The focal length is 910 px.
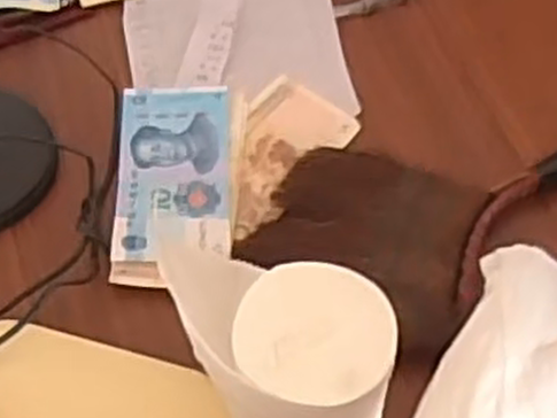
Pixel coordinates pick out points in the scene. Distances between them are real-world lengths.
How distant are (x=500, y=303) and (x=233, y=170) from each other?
0.621ft

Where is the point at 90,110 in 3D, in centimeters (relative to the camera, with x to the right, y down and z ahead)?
(-13.6, -7.1, 64.6)

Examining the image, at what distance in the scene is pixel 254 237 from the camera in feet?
1.748

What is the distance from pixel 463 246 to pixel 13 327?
0.259 m

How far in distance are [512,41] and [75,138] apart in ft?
1.052

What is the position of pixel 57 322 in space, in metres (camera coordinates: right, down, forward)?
(-0.123, 0.063, 0.501)

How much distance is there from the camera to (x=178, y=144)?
1.909ft

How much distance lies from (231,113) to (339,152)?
77mm

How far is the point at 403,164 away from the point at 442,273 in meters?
0.082

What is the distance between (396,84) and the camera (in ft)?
2.068

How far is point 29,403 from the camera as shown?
1.545 feet

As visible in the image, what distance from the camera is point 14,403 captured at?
1.541ft

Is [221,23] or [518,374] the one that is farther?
[221,23]

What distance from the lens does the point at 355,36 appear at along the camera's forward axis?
64.7cm

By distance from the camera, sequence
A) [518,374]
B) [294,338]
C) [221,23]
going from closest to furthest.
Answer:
[294,338], [518,374], [221,23]

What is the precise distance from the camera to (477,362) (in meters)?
0.460

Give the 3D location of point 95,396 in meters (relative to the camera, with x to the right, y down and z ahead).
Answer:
(-0.097, 0.099, 0.478)

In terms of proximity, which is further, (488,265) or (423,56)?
(423,56)

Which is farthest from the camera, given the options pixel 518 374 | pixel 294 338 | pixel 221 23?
pixel 221 23

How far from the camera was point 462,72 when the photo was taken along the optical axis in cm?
64.1

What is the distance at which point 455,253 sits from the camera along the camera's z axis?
0.527 metres

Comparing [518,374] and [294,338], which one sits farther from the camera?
[518,374]

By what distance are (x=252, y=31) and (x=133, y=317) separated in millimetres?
226
